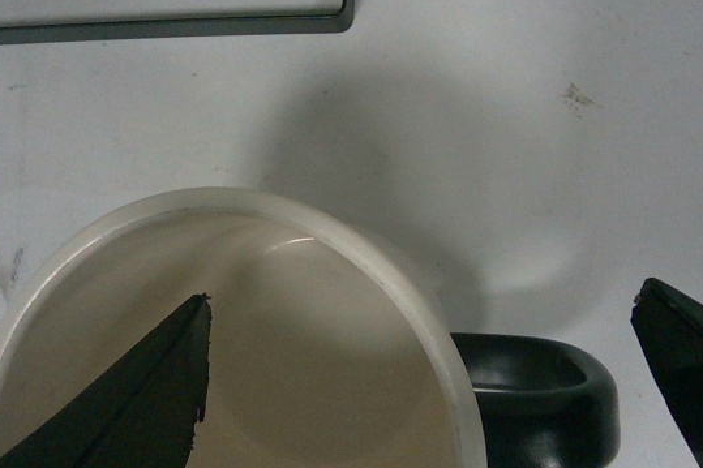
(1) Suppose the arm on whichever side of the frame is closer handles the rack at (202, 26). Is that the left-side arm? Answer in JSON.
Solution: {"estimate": "yes"}
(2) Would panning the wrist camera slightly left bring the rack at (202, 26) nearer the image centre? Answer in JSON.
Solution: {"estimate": "yes"}
